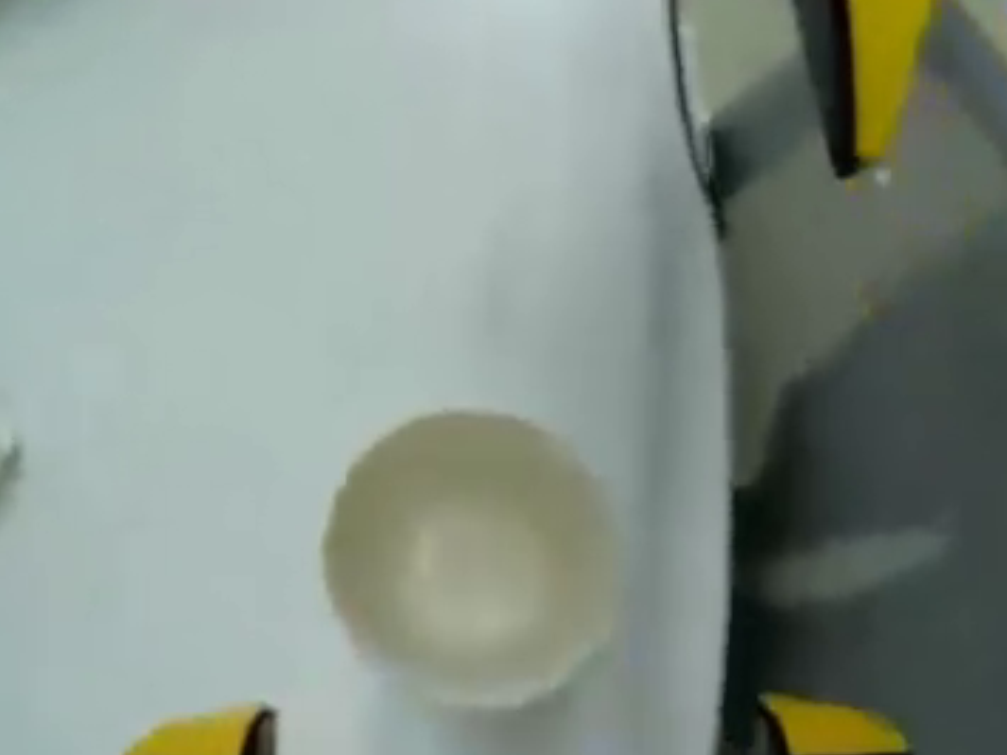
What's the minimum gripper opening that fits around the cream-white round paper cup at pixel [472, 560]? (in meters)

It's about 0.074 m across.

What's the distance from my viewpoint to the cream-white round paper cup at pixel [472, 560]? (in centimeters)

Close to 15.3 cm.

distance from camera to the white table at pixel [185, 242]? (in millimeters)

276 mm.

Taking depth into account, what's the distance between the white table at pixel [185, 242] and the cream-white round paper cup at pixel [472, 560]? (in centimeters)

Just about 24.5 cm.

